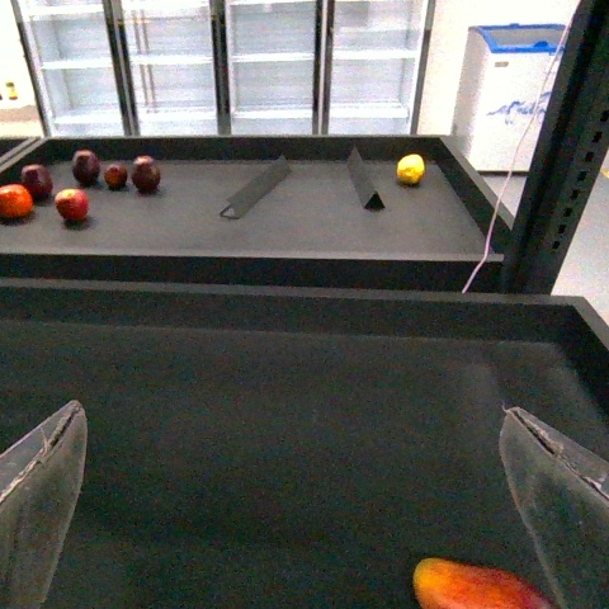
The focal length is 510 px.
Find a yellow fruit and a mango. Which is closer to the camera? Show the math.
Yellow fruit: at (410, 168), depth ≈ 133.6 cm
Mango: at (480, 586), depth ≈ 43.1 cm
Comparison: 43.1 < 133.6
Closer: mango
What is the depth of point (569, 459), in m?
0.08
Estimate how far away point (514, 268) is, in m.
0.81
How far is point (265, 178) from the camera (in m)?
1.37
